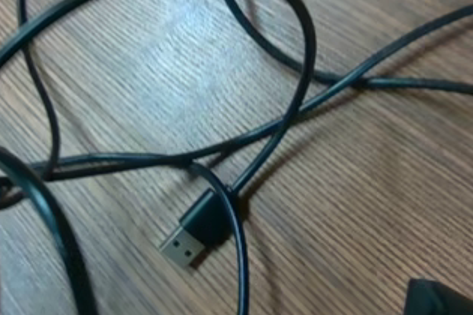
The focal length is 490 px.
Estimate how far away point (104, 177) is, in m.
0.20
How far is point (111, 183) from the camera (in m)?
0.20
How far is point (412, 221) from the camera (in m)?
0.16
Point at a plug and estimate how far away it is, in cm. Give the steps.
Pixel: (203, 230)
Edge pixels: (171, 260), (226, 205)
Size in the image = sqrt((226 - 171)**2 + (260 - 205)**2) = 78 px
True size ~ 2.9 cm
Depth = focal length * true size / size in the image = 490 * 2.9 / 78 = 18.2 cm
